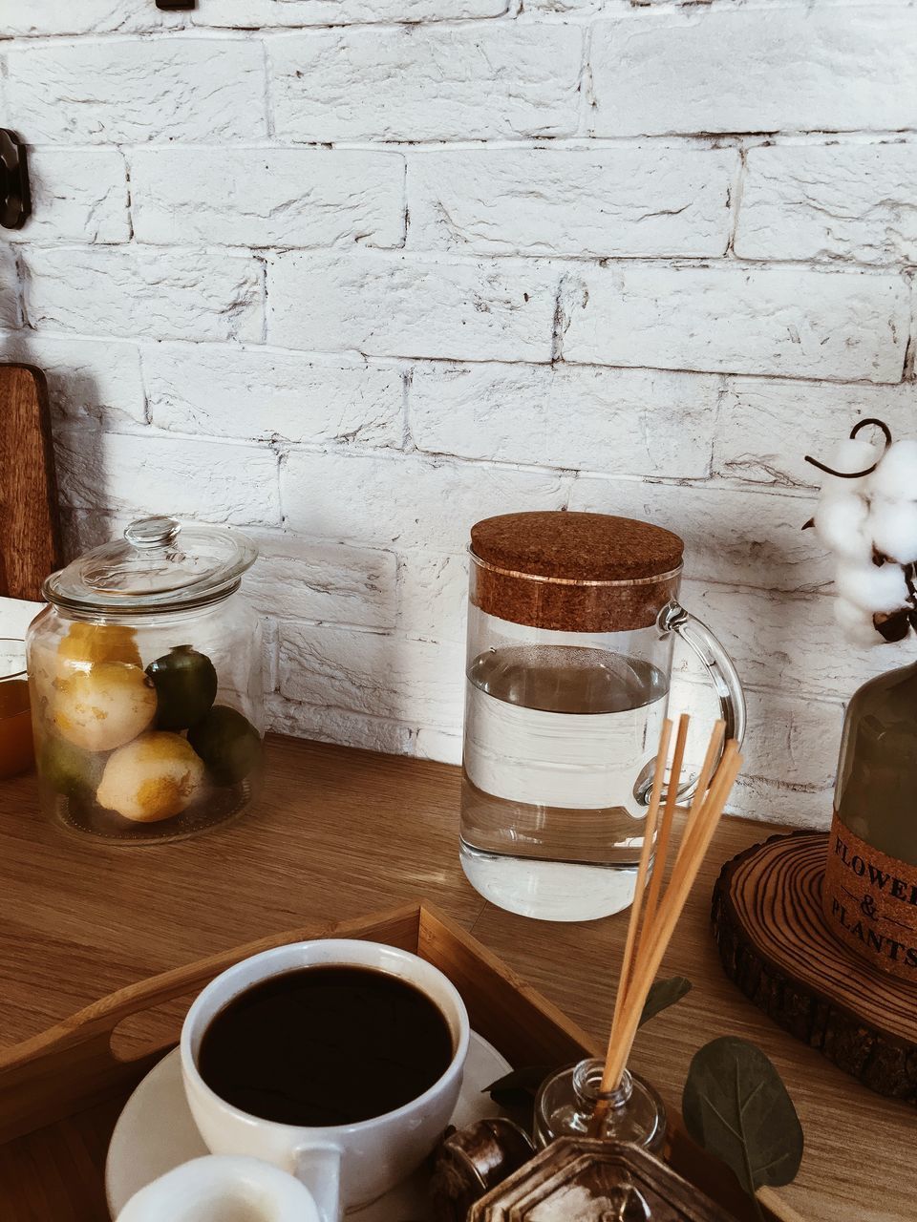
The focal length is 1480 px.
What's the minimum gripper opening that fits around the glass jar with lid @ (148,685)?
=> 12.9 cm.
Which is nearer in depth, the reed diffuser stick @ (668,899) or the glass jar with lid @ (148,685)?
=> The reed diffuser stick.
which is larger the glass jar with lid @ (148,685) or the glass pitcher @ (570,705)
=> The glass pitcher.
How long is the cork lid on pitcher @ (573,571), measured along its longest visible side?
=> 10.1 cm.
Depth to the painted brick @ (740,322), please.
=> 78.8 cm.
